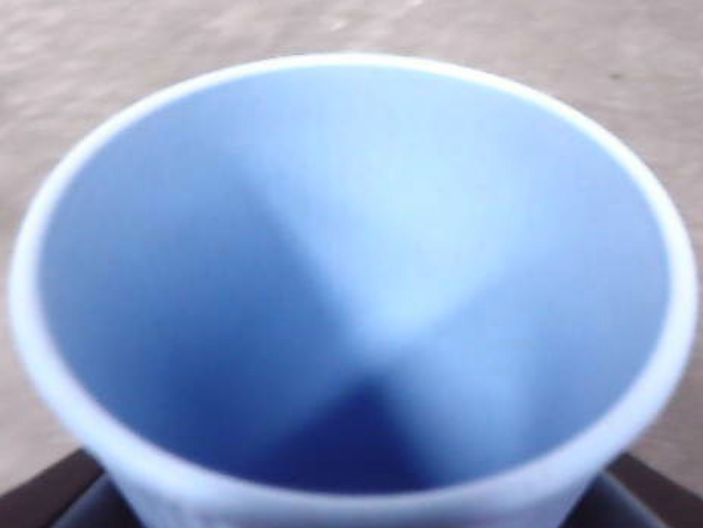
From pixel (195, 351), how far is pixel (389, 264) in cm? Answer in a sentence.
Pixel (389, 264) lies at a distance from pixel (195, 351) of about 3.8 cm.
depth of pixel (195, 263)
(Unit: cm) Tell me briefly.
By my estimate, pixel (195, 263) is 11.2 cm from the camera.
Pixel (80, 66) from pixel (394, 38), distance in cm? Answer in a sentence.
A straight line from pixel (80, 66) to pixel (394, 38) would be 16.8 cm long.
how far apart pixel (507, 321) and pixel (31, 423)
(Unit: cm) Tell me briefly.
Going straight from pixel (507, 321) to pixel (31, 423) covers 15.9 cm.
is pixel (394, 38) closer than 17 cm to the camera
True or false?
False.
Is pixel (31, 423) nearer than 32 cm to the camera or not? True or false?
True.
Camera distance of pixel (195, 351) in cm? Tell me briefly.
Measured from the camera, pixel (195, 351) is 11.8 cm away.
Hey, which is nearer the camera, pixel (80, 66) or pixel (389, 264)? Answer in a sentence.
Comparing pixel (80, 66) and pixel (389, 264), the smaller distance from the camera belongs to pixel (389, 264).
